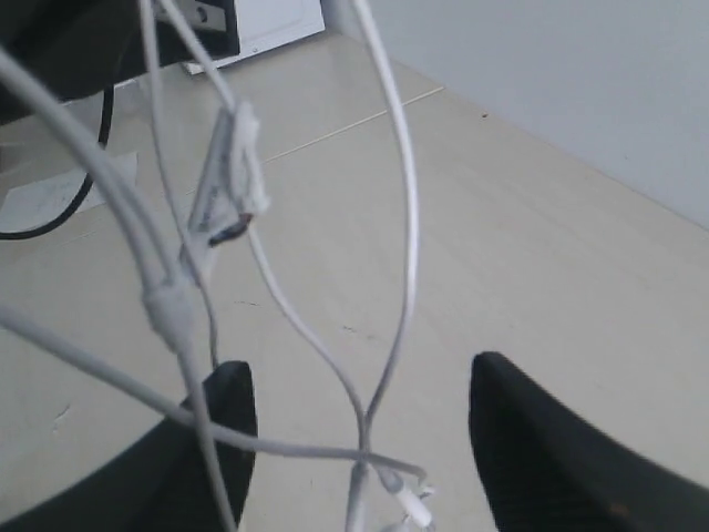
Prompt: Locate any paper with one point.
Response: (44, 200)

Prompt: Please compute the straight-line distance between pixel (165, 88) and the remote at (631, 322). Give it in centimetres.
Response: no remote in view

